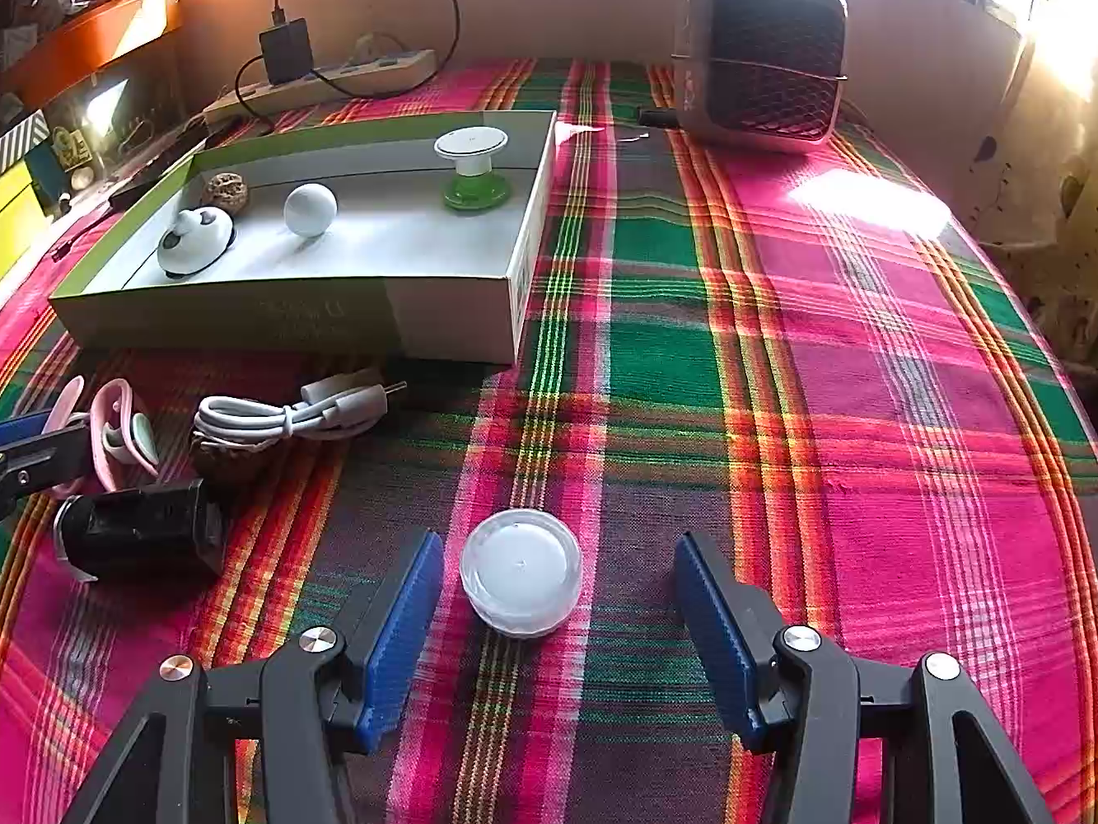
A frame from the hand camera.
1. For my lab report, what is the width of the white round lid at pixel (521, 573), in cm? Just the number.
2.7
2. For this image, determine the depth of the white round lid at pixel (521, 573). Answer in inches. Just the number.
4.2
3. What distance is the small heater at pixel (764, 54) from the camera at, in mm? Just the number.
231
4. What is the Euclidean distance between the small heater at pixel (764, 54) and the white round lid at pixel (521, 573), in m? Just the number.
0.311
